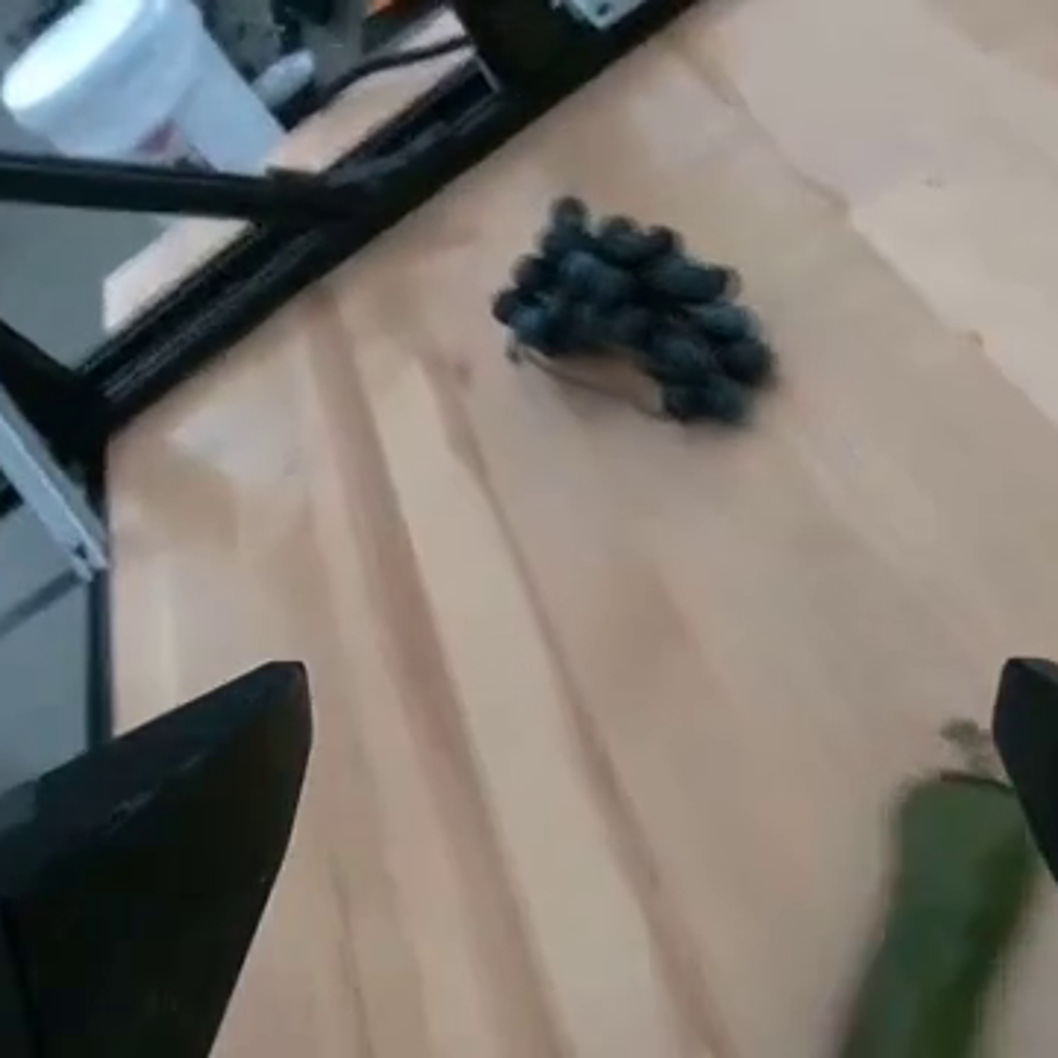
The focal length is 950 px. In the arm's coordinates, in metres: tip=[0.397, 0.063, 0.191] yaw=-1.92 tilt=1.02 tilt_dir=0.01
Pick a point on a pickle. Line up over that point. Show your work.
Pickle: at (944, 900)
Where the gripper would land: (940, 932)
Error right in the image ≈ 0.003 m
Error up in the image ≈ 0.007 m
Image right, in the arm's axes = (cos(yaw), sin(yaw)) = (cos(-1.92), sin(-1.92)) = (-0.342, -0.940)
Image up, in the arm's axes = (-sin(yaw), cos(yaw)) = (0.940, -0.342)
Move = error right * image right + error up * image up = 0.003 * (-0.342, -0.940) + 0.007 * (0.940, -0.342) = (0.006, -0.005) m
Target = tip + move = (0.397, 0.063) + (0.006, -0.005) = (0.403, 0.058) m
Length of the move = sqrt(0.006^2 + (-0.005)^2) = 0.008 m
Already lined up (within 0.02 m)? 0.008 < 0.02, so yes
